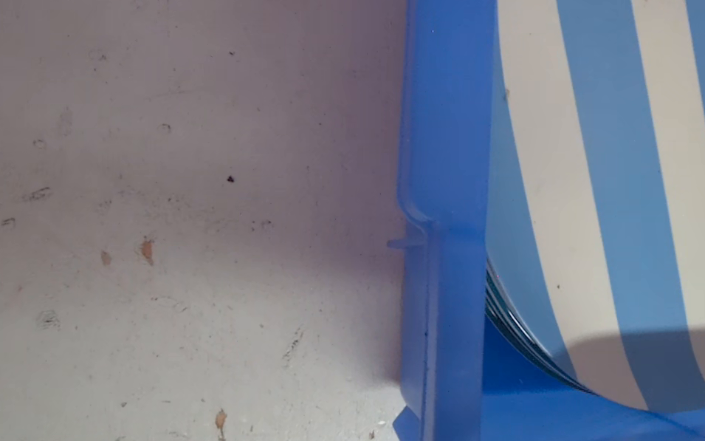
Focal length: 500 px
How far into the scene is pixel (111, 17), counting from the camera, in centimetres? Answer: 20.1 cm.
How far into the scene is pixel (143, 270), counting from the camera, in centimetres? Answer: 19.7 cm.
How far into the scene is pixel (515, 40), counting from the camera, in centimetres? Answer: 16.6 cm.
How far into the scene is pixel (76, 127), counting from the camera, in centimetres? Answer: 19.8 cm.
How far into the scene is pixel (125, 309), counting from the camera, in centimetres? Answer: 19.6 cm.
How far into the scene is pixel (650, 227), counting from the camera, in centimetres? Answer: 17.7 cm.
